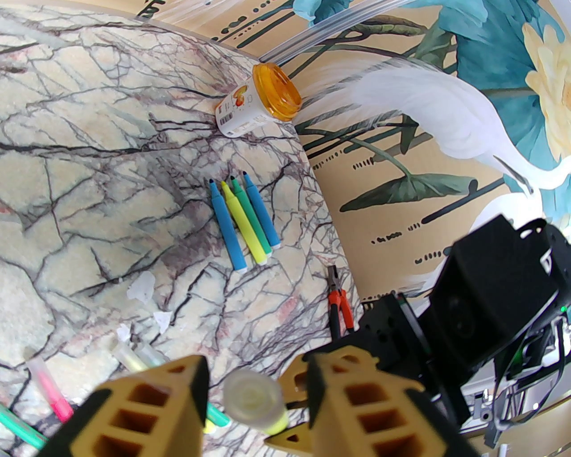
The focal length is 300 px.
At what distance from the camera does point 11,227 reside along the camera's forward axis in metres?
0.166

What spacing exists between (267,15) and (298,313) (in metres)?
0.586

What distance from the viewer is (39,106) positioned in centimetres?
20.4

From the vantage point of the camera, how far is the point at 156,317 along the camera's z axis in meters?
0.255

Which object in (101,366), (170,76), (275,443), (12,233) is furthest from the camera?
(170,76)

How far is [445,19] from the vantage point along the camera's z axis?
47.3 centimetres

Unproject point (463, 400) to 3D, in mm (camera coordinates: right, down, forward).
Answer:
(109, 96, 103)

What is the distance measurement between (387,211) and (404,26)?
474mm

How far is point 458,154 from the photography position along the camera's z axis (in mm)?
557

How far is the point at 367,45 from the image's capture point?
59.8 cm

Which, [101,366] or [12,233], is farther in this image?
[101,366]

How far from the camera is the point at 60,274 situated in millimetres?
193

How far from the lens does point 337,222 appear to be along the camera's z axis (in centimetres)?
74.3

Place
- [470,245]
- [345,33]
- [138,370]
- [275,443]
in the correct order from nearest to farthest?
[470,245] < [275,443] < [138,370] < [345,33]

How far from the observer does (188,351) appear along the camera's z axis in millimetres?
269

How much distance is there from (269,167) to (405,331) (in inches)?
16.33

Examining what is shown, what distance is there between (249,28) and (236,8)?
0.300ft

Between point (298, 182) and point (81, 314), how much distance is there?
47.5 cm

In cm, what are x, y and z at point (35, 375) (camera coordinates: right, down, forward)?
(-15.8, 11.1, 13.8)

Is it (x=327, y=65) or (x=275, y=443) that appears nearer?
(x=275, y=443)

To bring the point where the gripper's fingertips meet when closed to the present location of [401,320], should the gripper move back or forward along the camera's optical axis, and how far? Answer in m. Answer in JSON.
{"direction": "forward", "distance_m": 0.049}

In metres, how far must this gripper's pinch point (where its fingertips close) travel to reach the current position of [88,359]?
0.174

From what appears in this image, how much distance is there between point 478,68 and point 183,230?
72.3 centimetres

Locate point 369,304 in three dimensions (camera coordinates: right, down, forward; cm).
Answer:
(29.9, 23.1, 74.5)

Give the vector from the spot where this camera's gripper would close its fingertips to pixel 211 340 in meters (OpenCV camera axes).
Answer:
(-0.046, 0.084, 0.205)

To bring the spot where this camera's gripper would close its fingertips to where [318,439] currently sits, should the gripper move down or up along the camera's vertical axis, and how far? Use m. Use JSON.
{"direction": "down", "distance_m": 0.020}

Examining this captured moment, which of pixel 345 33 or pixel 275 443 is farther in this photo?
pixel 345 33
